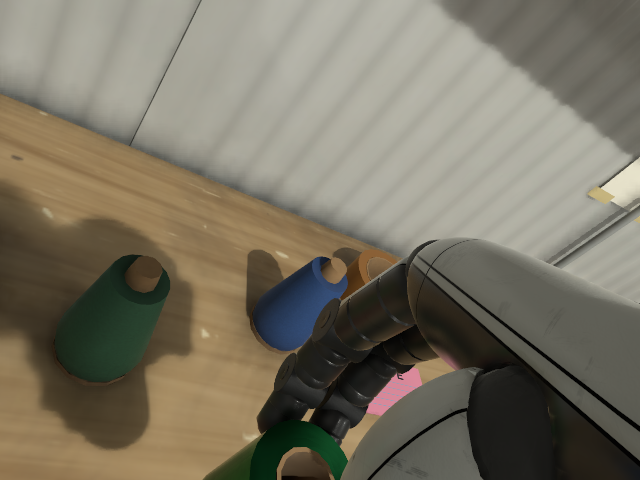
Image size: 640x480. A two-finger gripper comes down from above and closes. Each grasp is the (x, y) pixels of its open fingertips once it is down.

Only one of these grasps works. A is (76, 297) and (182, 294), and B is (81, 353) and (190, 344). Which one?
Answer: A

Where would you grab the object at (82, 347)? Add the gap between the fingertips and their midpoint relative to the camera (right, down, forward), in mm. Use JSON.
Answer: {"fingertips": [[82, 275], [171, 322]], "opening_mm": 70, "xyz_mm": [-139, 43, 355]}

